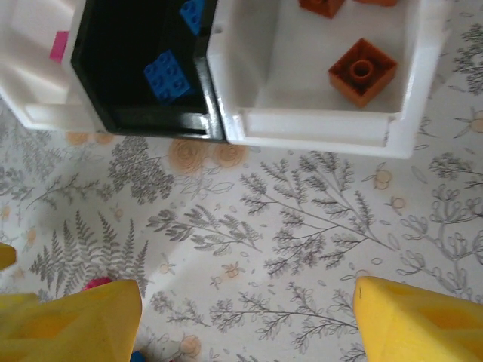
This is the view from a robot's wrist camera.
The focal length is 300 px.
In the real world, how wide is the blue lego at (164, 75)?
3.1 cm
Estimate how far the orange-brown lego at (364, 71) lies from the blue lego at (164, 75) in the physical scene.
16.4 cm
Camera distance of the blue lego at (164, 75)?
25.9 cm
